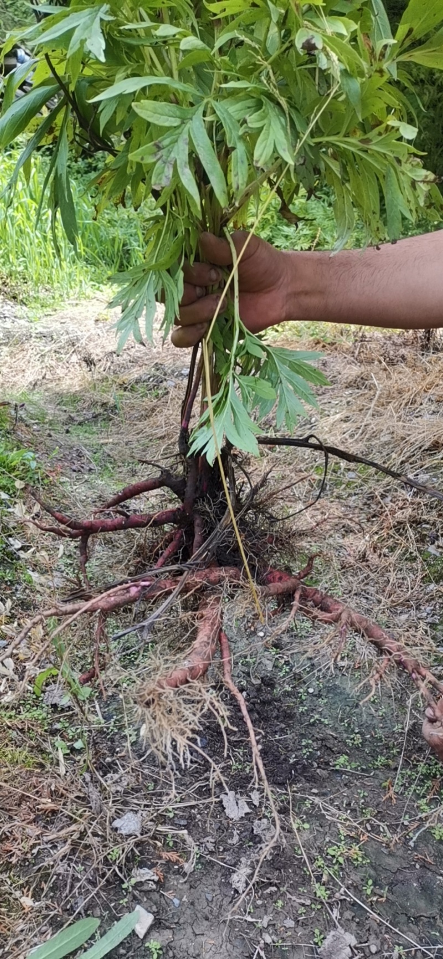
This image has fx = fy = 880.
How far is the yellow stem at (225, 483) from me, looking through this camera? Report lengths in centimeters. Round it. 71 centimeters or so.
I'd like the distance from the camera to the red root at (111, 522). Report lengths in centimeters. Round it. I'd estimate 90 centimeters.
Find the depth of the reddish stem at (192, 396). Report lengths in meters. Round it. About 0.87 meters from the camera.
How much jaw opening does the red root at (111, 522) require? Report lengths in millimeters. 14 millimeters wide.
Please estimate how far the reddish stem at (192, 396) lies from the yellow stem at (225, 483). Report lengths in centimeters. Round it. Estimated: 19 centimeters.
